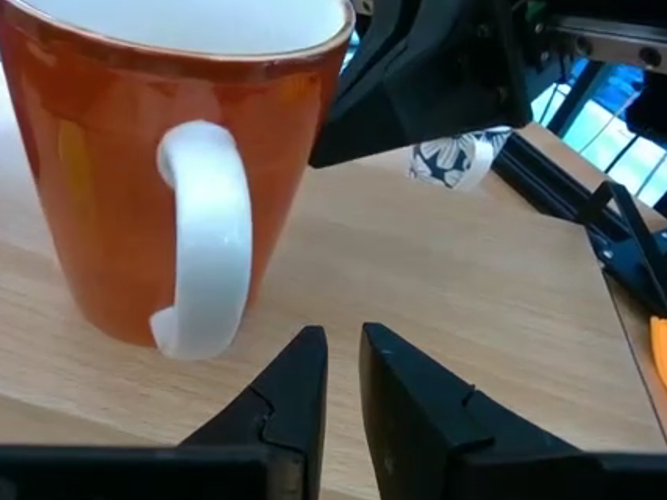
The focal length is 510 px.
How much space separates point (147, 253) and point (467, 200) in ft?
0.709

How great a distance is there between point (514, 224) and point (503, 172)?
358 millimetres

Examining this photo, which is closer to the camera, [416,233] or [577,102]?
[416,233]

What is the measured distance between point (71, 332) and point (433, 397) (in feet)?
0.511

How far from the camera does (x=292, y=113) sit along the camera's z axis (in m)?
0.124

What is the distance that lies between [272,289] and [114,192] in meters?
0.103

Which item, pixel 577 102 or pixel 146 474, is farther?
pixel 577 102

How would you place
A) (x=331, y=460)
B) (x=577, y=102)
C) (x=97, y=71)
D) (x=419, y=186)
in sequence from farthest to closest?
1. (x=577, y=102)
2. (x=419, y=186)
3. (x=331, y=460)
4. (x=97, y=71)

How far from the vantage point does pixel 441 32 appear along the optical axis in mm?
169

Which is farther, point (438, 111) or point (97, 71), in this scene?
point (438, 111)

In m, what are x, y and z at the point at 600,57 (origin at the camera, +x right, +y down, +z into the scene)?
(0.080, -0.058, 0.161)

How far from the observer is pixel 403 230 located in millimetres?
271

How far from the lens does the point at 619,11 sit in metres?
0.155

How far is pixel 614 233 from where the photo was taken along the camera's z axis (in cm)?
58.1

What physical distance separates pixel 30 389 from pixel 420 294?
165mm

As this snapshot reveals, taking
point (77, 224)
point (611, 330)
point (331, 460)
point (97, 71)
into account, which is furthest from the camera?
point (611, 330)

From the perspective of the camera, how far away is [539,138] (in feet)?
2.399

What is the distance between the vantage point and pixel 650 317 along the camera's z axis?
51.5cm

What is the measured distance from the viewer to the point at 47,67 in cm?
10.3

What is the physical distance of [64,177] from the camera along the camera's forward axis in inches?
4.88

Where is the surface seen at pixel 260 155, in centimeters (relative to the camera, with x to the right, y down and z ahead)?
(-1.9, -2.4, 12.7)

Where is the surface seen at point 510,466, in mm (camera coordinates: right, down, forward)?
(15, 19, 45)
